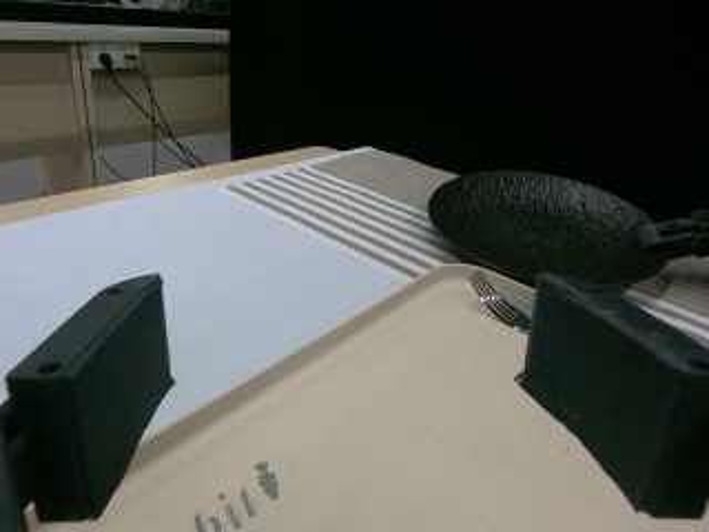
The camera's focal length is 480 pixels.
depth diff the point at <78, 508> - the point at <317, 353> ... -22.1 centimetres
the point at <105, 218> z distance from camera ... 41.7 centimetres
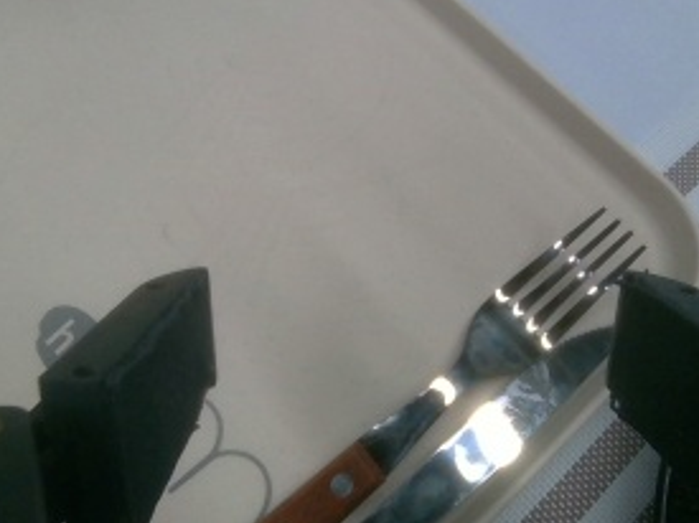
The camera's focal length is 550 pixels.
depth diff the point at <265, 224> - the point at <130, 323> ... 10.6 centimetres
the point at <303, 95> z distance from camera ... 20.3 centimetres
